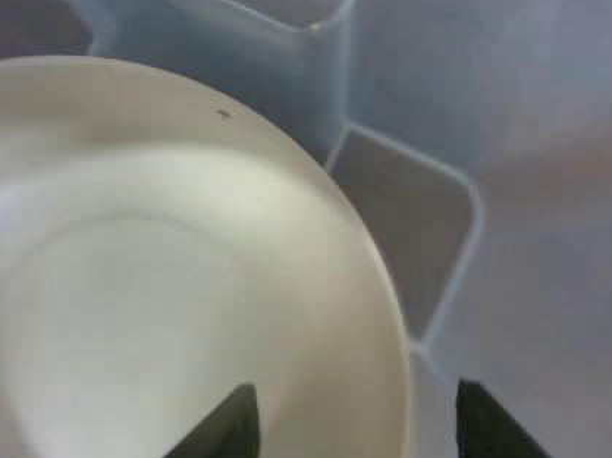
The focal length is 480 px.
| left or right from the gripper to the white bowl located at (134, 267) | left |
